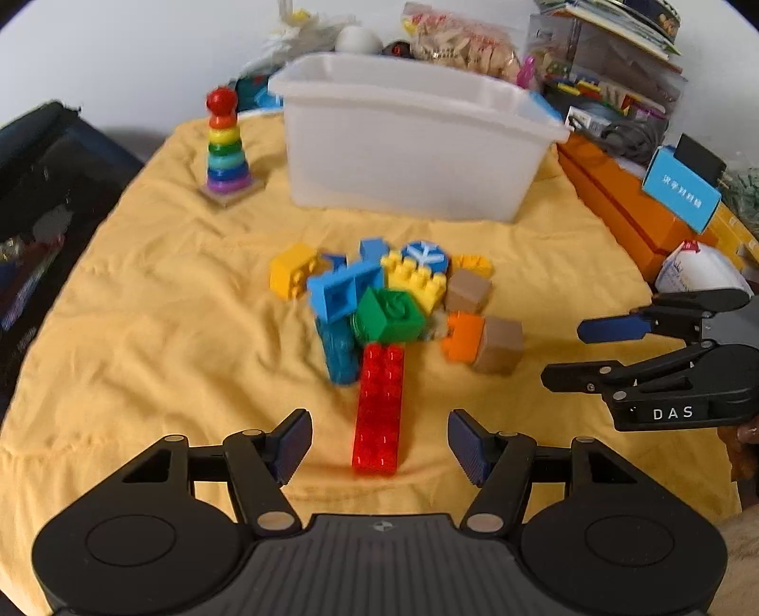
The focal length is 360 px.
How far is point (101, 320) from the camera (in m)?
0.21
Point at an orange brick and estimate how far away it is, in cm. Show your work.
Pixel: (465, 328)
Opposite edges: (456, 361), (467, 313)
Size in the image = √((467 − 456)² + (361 − 313)²) = 49 px
Real size ≈ 3.2 cm
Depth = focal length × real size ÷ size in the image = 360 × 3.2 ÷ 49 = 23.5 cm
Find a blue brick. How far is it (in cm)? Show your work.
Pixel: (336, 292)
Opposite edges: (340, 268), (354, 311)
Size in the image = √((354 − 340)² + (311 − 268)²) = 45 px
Real size ≈ 2.8 cm
Depth = focal length × real size ÷ size in the image = 360 × 2.8 ÷ 45 = 22.4 cm
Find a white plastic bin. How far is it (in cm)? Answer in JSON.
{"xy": [383, 133], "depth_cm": 26.3}
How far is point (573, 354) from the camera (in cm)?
24.8
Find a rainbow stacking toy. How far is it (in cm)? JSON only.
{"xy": [230, 180], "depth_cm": 32.3}
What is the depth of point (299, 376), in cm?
21.4
